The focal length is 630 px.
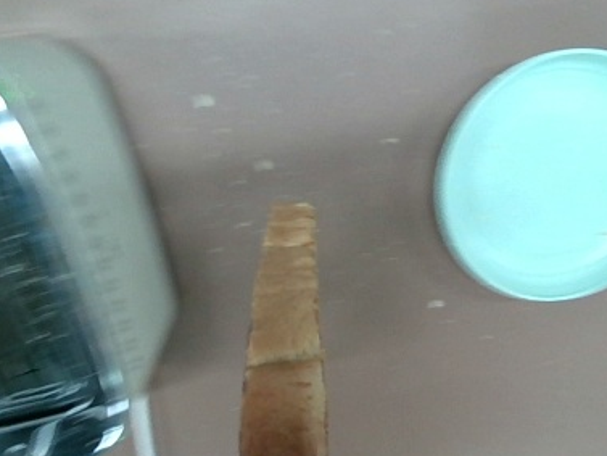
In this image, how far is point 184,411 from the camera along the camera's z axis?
0.561 meters

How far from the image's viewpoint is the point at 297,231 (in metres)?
0.194

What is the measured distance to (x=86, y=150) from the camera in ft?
1.308

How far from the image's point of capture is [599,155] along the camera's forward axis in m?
0.492

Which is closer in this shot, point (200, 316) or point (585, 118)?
point (585, 118)

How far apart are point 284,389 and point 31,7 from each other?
43.2 cm

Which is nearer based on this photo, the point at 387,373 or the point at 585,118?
the point at 585,118

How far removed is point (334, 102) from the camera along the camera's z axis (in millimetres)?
489

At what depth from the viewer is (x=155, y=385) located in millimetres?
552

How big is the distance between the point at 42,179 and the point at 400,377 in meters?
0.355

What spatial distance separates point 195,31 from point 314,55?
0.089 m

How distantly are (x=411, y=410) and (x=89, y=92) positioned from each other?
0.380 meters

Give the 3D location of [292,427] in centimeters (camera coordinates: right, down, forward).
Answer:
(-0.2, 4.2, 12.8)

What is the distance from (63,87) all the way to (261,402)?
338 millimetres

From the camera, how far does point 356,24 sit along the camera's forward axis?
0.474m

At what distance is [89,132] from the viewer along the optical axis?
0.422 m

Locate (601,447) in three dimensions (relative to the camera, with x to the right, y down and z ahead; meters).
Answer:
(0.287, 0.211, 0.574)

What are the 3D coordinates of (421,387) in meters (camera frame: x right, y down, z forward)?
(0.107, 0.145, 0.555)

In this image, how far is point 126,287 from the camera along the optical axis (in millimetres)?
400

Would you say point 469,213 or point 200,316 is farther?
point 200,316

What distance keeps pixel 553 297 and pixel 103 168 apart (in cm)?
36.8
